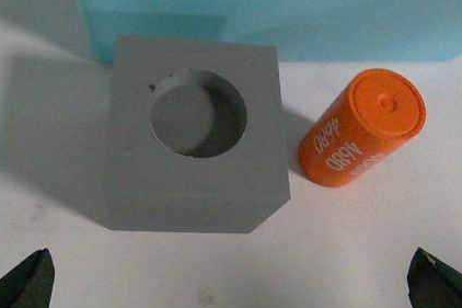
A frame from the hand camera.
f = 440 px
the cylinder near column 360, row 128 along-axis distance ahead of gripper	13.3 centimetres
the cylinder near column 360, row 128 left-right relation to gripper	Right
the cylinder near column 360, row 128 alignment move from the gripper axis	8.6 centimetres to the right, 3.1 centimetres down
